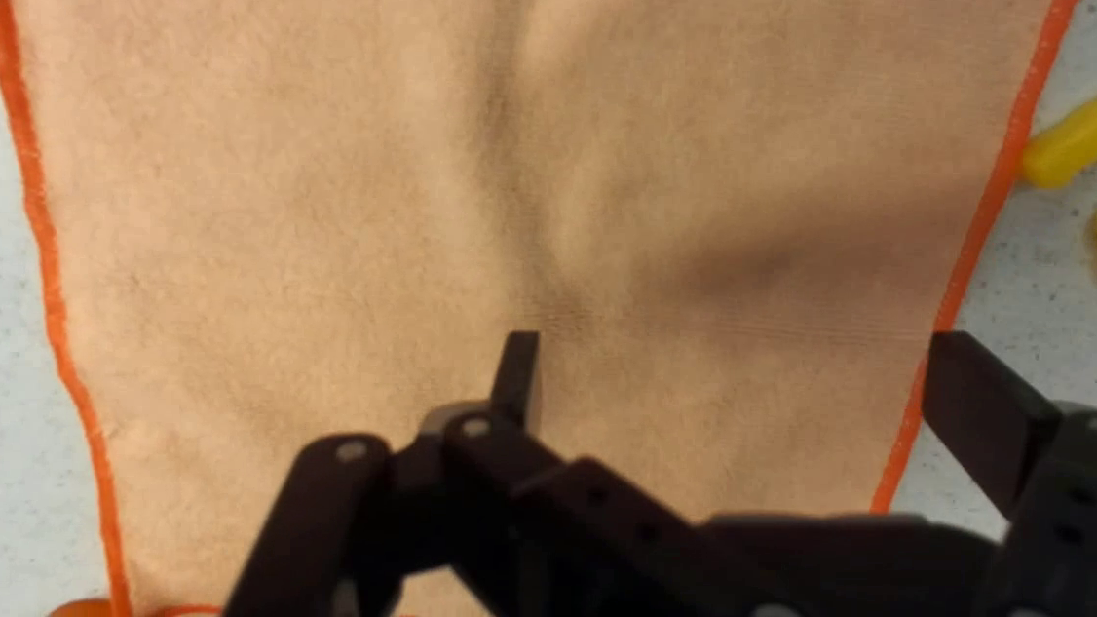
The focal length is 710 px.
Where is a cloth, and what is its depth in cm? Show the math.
Pixel: (285, 208)
Edge pixels: (56, 265), (956, 265)
Size in the image = 956 - 56 = 900 px
Actual size ~ 26.7 cm
Depth = focal length * actual size / size in the image = 710 * 26.7 / 900 = 21.1 cm
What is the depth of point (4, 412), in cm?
23.1
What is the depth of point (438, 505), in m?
0.114
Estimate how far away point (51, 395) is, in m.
0.229
